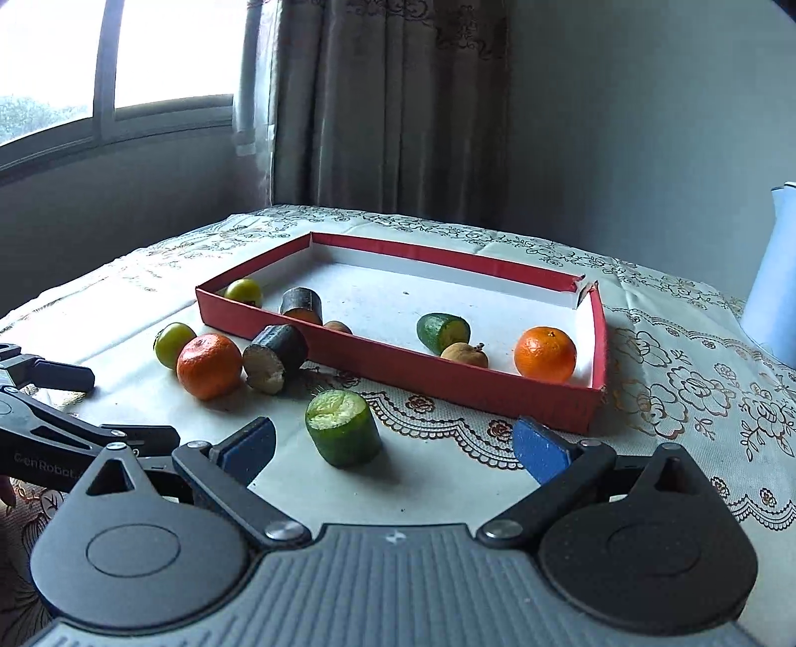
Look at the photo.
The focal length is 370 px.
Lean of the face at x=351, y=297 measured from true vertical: 89 deg
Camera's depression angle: 29 deg
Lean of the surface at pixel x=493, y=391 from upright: 7 deg
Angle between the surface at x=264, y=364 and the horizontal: 76 deg
